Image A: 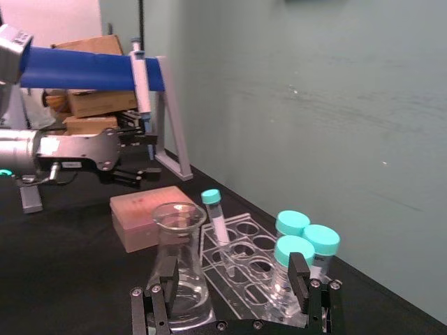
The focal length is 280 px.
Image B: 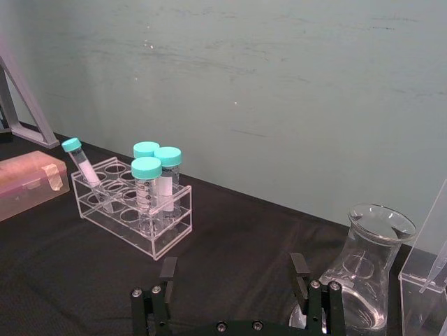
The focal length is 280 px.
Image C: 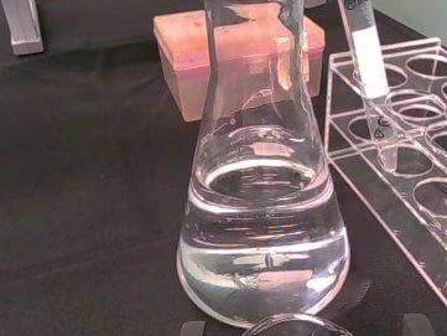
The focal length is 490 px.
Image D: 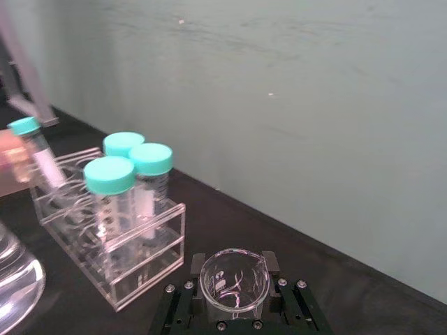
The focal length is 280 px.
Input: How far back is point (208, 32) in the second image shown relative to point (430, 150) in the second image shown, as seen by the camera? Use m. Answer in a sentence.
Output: That's about 0.148 metres.
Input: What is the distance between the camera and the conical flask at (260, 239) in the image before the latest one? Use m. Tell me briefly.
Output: Somewhere near 0.197 metres.
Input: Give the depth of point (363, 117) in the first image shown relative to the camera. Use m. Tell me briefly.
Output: 0.712 metres from the camera.
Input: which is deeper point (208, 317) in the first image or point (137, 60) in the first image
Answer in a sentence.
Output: The more distant is point (137, 60) in the first image.
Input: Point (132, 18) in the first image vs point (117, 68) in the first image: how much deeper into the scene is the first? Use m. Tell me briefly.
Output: By about 1.311 metres.
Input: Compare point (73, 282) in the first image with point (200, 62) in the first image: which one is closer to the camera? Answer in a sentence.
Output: Point (73, 282) in the first image is nearer.
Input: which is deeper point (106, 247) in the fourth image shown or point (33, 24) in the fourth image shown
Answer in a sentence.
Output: Point (33, 24) in the fourth image shown is the more distant one.
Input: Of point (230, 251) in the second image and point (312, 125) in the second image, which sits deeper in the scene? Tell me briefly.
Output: Looks like point (312, 125) in the second image.
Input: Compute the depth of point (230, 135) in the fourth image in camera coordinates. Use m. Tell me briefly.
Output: 0.819 metres from the camera.
